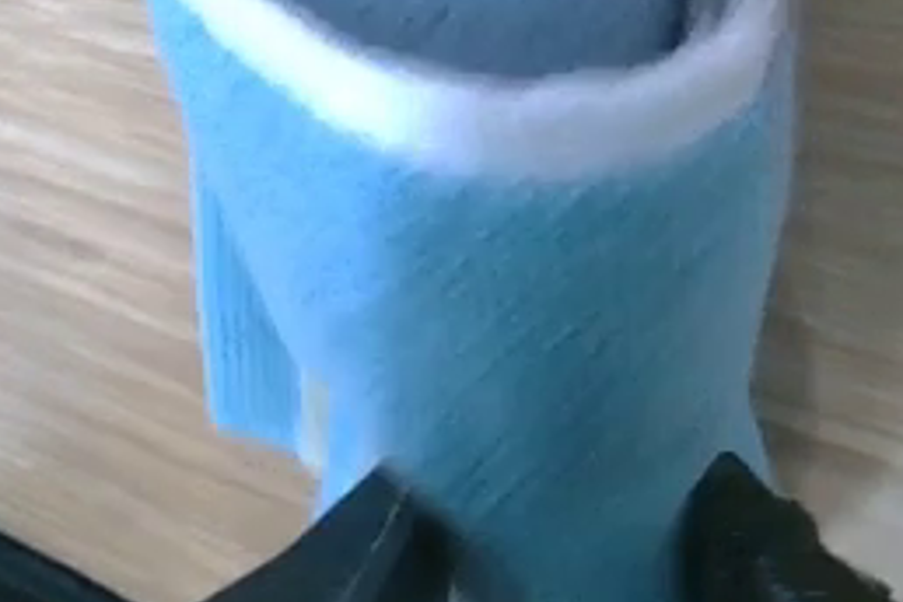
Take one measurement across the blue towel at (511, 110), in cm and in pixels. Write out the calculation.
True size ≈ 5.3 cm
Edge pixels: (183, 110), (792, 110)
Apparent size = 792 - 183 = 609 px
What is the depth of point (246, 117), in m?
0.11
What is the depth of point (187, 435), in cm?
28.9
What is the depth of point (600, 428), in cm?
12.4
